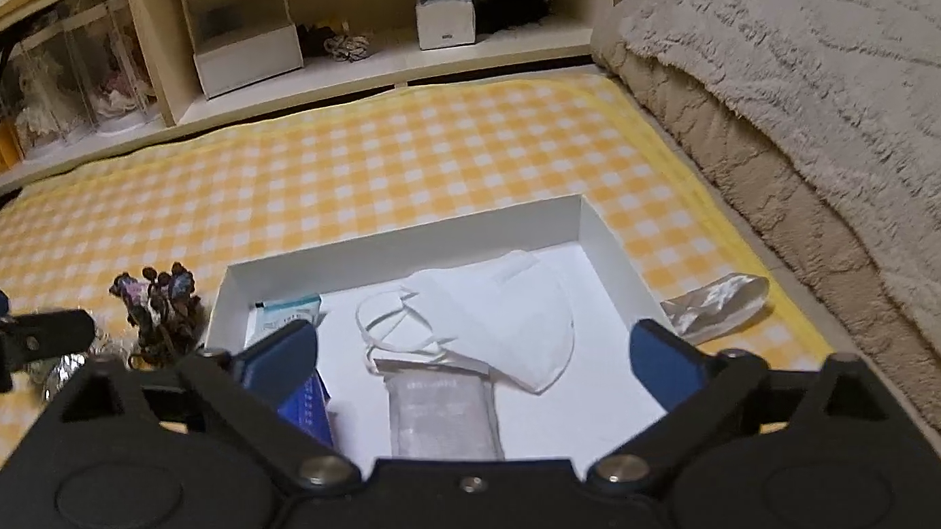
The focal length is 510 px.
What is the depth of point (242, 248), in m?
0.479
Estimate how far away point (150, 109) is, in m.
0.690
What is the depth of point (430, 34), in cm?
76.4
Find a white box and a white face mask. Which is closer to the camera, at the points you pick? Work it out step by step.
White box: pixel (597, 403), depth ~ 32.2 cm
White face mask: pixel (502, 314), depth ~ 38.6 cm
Compare the depths: 32.2 < 38.6
Closer to the camera: white box
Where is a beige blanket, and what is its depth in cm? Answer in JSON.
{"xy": [865, 53], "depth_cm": 33.7}
